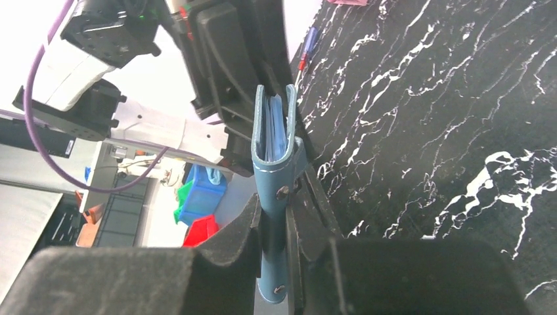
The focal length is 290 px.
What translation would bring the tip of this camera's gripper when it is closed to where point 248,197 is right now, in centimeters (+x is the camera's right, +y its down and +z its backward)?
(-8.1, 8.3, -62.9)

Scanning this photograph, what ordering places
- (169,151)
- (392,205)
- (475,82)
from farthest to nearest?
(169,151) → (392,205) → (475,82)

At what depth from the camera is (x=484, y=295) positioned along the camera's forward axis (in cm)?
3.0

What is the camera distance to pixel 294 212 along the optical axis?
0.107m

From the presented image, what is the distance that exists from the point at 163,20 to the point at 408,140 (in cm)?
29.3

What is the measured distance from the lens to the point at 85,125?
1.413 feet

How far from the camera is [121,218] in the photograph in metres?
2.583

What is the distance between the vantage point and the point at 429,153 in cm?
31.6

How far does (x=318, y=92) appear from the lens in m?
0.576

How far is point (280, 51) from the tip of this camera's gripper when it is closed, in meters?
0.104

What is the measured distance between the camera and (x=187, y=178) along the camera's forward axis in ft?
3.566

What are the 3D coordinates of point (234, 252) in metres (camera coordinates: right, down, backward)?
(-0.011, 0.023, -0.070)

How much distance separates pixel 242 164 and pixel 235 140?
0.049 metres

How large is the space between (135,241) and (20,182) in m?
1.410

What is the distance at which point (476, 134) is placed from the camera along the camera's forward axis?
0.274 metres

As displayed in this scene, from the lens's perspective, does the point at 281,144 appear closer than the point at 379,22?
Yes

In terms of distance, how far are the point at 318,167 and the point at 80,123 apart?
15.20 inches

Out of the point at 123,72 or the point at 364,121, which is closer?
the point at 364,121

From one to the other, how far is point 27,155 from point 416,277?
3946 mm

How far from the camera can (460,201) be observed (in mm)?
272

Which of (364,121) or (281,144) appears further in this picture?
(364,121)

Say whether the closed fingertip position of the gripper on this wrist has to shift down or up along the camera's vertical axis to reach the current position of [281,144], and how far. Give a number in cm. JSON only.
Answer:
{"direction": "up", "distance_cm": 2.6}

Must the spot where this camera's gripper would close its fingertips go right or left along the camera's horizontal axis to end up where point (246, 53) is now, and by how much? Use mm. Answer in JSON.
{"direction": "left", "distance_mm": 19}

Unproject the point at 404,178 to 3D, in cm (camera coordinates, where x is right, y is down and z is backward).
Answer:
(14.9, 2.2, -33.7)

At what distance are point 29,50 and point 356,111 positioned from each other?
2.381 ft

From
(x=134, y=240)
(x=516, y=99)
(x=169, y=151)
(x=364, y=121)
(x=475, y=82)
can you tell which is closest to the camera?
(x=516, y=99)

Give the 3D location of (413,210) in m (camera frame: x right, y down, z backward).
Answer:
(0.150, 0.056, -0.316)
